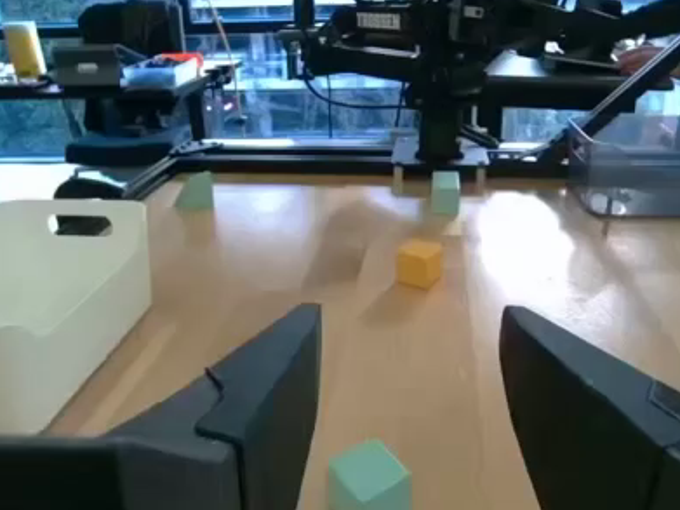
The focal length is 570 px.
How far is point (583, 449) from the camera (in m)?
0.074
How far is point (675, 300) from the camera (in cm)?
45.4
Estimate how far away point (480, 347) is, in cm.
40.2
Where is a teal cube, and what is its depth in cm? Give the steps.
Position in the image: (369, 486)
Opposite edges: (329, 490), (411, 490)
Size in the image = 411 − 329 = 82 px
True size ≈ 3.9 cm
Distance from the camera = focal length × true size ÷ size in the image = 570 × 3.9 ÷ 82 = 27.1 cm
